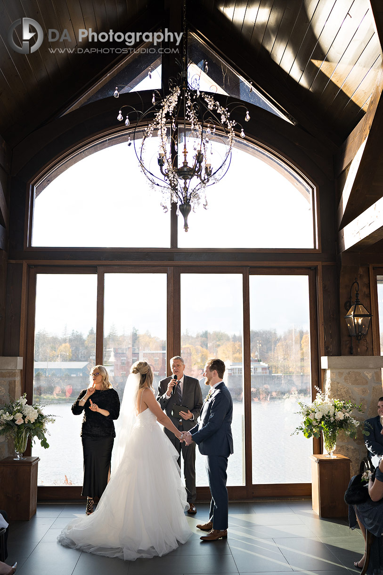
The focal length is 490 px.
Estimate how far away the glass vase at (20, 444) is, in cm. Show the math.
Edges: (22, 429), (17, 460)
Physical span ≈ 31.1 cm
Span in the image = sqrt((22 - 17)^2 + (460 - 429)^2) = 31 px
Depth = focal length * physical span / span in the image = 490 * 31.1 / 31 = 491.6 cm
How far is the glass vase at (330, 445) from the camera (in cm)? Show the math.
Edges: (331, 430), (331, 457)
Physical span ≈ 27.6 cm
Span in the image = 457 - 430 = 27 px
Depth = focal length * physical span / span in the image = 490 * 27.6 / 27 = 500.9 cm
